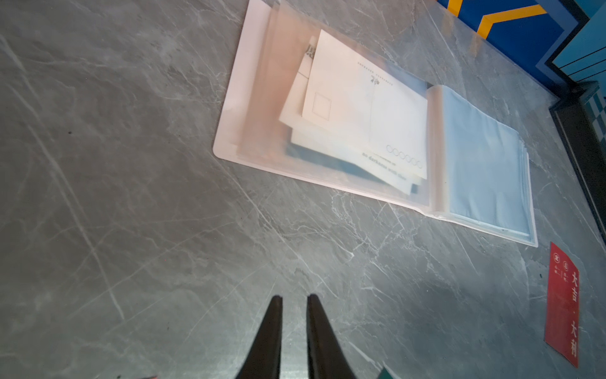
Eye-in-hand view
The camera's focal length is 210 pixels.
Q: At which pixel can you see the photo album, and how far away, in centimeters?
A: (x=226, y=144), 16.2 centimetres
